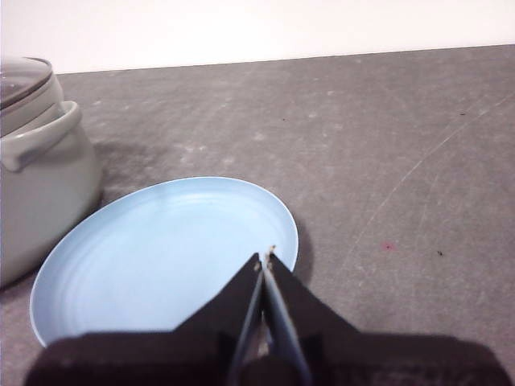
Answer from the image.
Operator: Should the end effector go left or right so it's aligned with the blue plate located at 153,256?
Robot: left
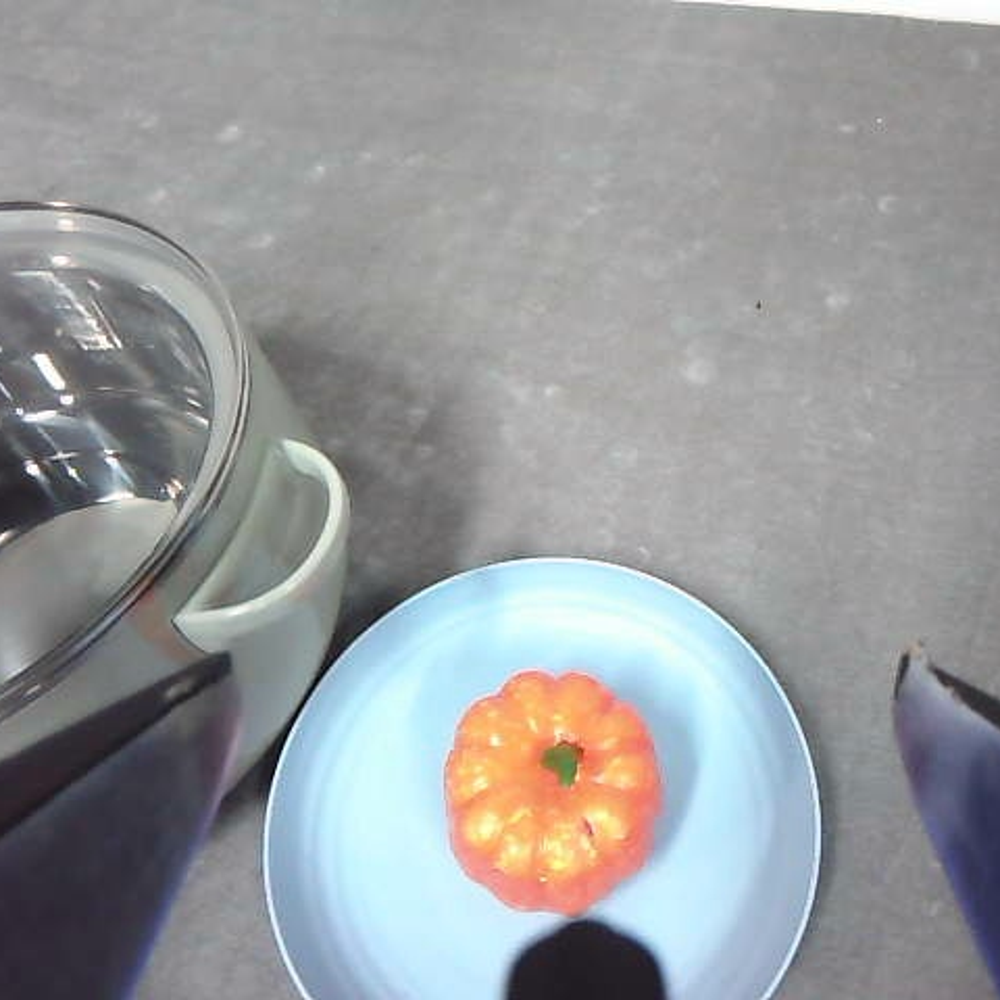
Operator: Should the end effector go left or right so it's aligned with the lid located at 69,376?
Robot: left
